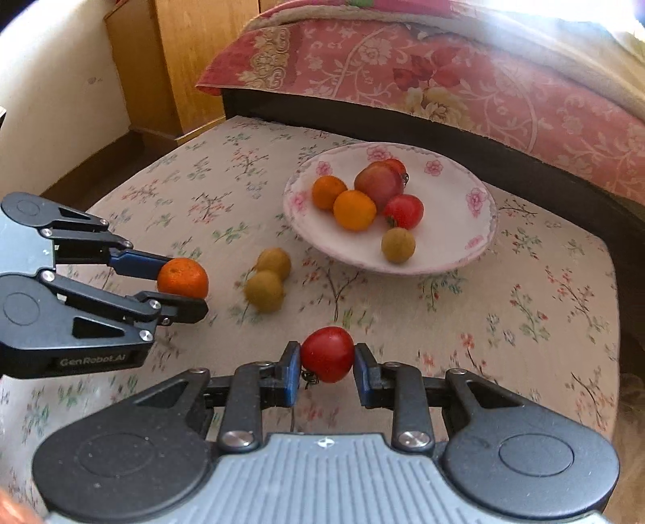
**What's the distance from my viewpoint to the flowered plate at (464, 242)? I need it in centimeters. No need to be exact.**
22 cm

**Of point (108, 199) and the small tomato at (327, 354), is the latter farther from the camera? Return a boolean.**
False

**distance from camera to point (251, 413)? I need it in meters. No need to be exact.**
0.07 m

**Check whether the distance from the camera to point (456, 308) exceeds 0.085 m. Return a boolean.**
True

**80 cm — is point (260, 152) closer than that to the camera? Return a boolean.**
True

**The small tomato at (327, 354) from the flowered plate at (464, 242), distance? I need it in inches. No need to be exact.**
6 in

